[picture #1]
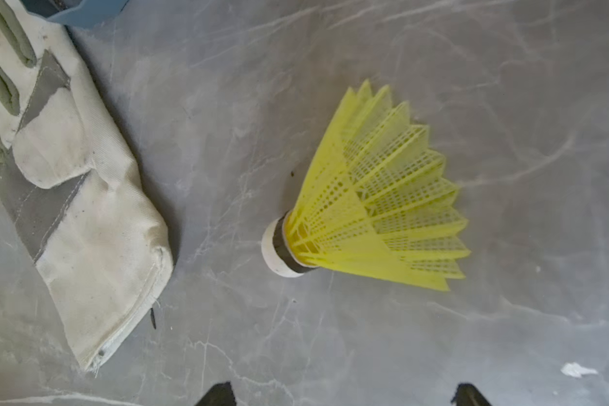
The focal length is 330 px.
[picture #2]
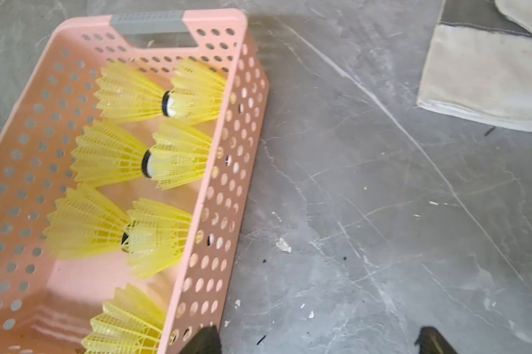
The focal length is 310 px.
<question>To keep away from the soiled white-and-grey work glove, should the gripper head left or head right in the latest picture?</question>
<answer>left</answer>
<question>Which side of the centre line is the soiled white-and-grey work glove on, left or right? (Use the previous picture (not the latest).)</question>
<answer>left</answer>
